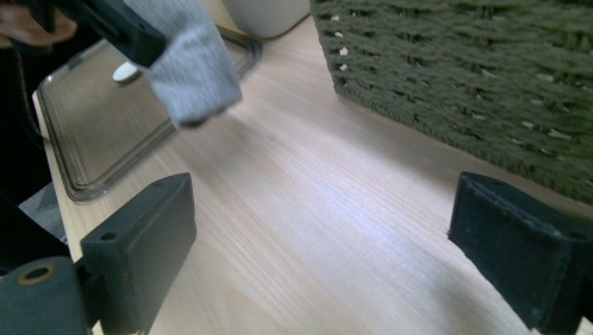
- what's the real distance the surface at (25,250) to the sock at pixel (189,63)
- Around 42.9 cm
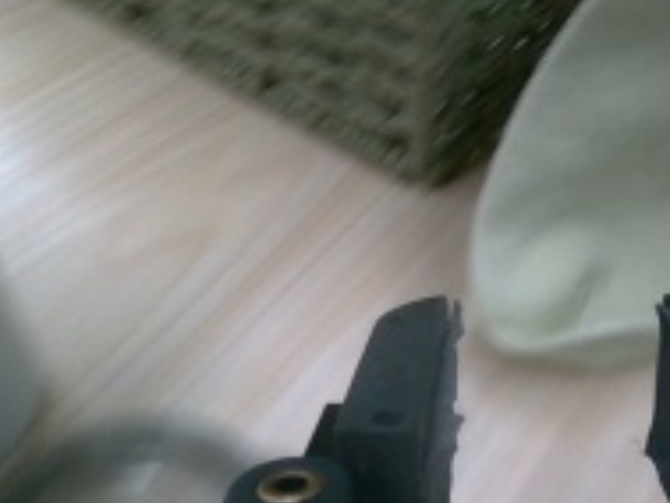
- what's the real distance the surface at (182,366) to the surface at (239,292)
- Around 2.4 cm
